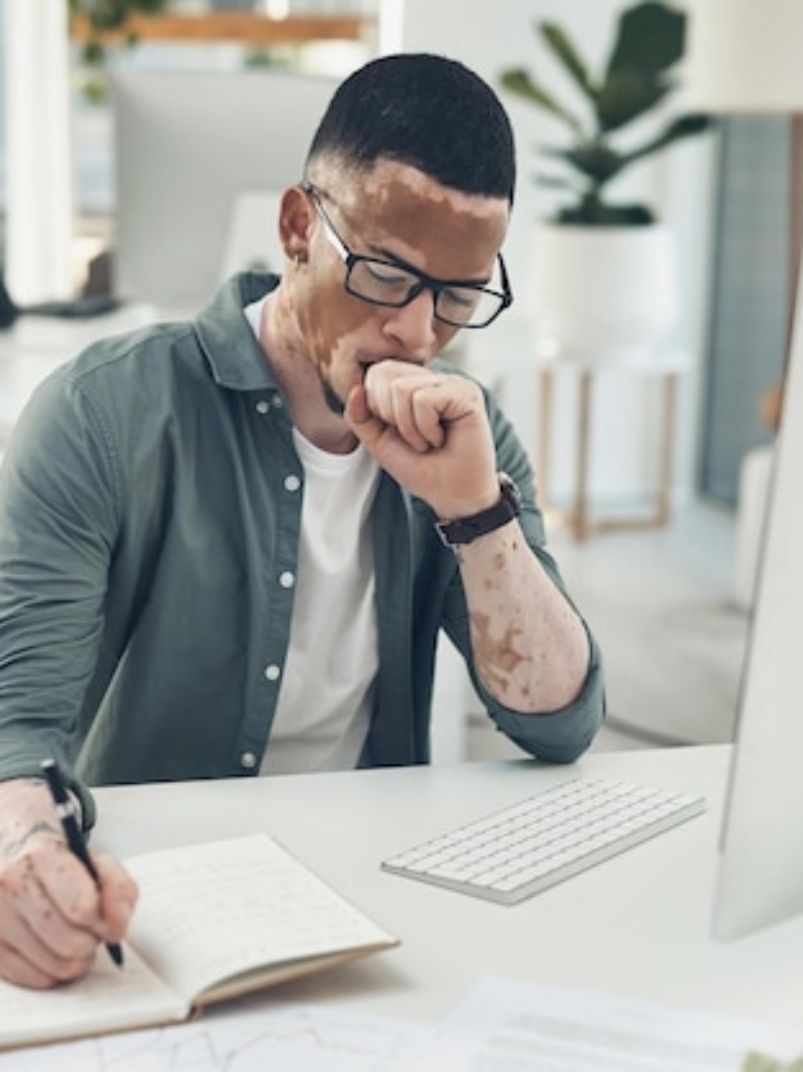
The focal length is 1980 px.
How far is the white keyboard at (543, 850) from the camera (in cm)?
146.4
